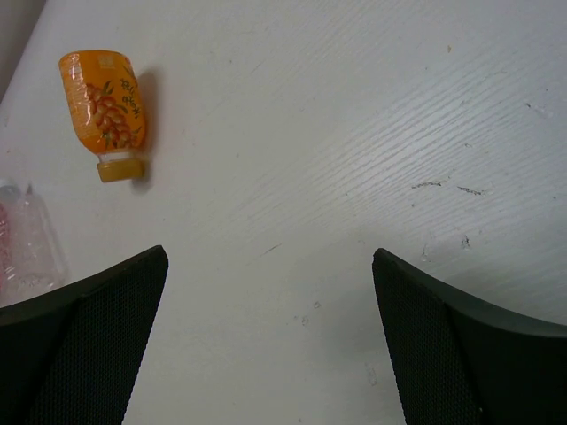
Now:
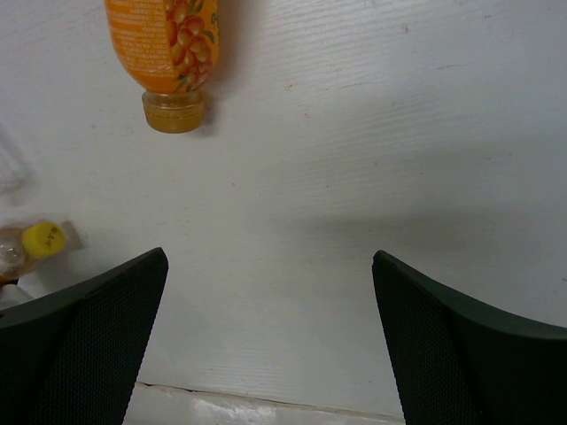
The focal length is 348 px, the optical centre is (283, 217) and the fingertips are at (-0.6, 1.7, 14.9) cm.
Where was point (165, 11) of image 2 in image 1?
[88, 95]
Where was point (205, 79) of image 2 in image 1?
[127, 138]
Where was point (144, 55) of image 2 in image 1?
[81, 124]
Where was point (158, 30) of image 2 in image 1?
[85, 106]
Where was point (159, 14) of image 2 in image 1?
[85, 97]
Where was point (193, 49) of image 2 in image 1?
[109, 115]
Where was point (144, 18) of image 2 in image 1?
[78, 100]
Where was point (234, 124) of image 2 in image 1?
[159, 172]
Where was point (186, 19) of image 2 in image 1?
[101, 97]
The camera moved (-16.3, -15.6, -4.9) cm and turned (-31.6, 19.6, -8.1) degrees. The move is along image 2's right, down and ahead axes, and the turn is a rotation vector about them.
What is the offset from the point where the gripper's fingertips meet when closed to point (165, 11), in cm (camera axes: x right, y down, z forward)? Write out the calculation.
Match in image 1: (88, 95)
Lens distortion: small
Without the rotation = (88, 95) rotated by (31.6, -19.6, 8.1) degrees = (-308, -479)
Shift in y = -479 - 11 = -490 px
Pixels from centre = -479 - 217 = -696 px
Depth = (focal length * move down - pixels from centre * move ahead) / shift = (348 * (-15.6) - (-696) * (-4.9)) / (-490) = (-5428.8 - 3410.4) / (-490) = -8839.2 / (-490) = 18.0 cm
Right of the camera ~ -6.2 cm
Down from the camera ~ -10.8 cm
From the fingertips = (right, down, depth) - fingertips = (-6.2, -10.8, 18.0) - (-0.6, 1.7, 14.9) = (-5.6, -12.5, 3.1) cm
Would the fingertips close on that exact spot? no
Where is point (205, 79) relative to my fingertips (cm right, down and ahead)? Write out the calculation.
Match in image 1: (127, 138)
Lens distortion: small
Without the rotation = (127, 138) rotated by (31.6, -19.6, 8.1) degrees = (-145, -275)
Shift in y = -275 - 79 = -354 px
Pixels from centre = -275 - 217 = -492 px
Depth = (focal length * move down - pixels from centre * move ahead) / shift = (348 * (-15.6) - (-492) * (-4.9)) / (-354) = (-5428.8 - 2410.8) / (-354) = -7839.6 / (-354) = 22.1 cm
Right of the camera = (x - centre x) * depth / focal length = (205 - 283) * 22.1 / 348 = -5.0 cm
Down from the camera = (y - centre y) * depth / focal length = (79 - 217) * 22.1 / 348 = -8.8 cm
From the fingertips = (right, down, depth) - fingertips = (-5.0, -8.8, 22.1) - (-0.6, 1.7, 14.9) = (-4.4, -10.5, 7.2) cm
Would the fingertips close on that exact spot? no
